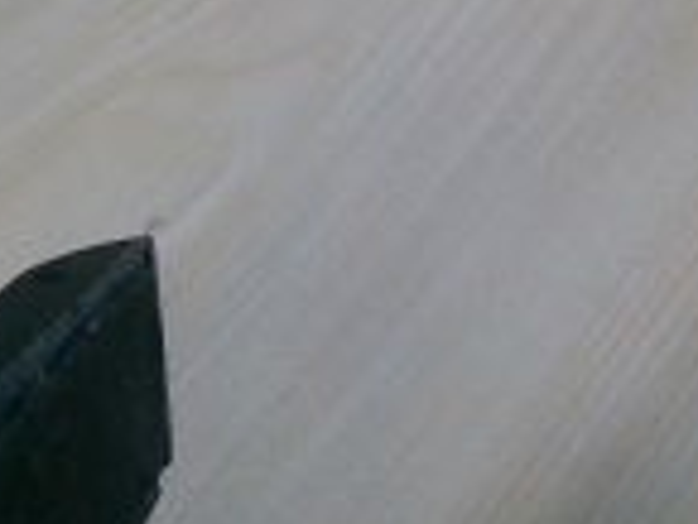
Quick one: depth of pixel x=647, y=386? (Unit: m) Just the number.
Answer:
0.158
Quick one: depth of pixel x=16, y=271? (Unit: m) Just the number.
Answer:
0.178
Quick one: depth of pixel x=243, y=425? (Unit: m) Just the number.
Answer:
0.162
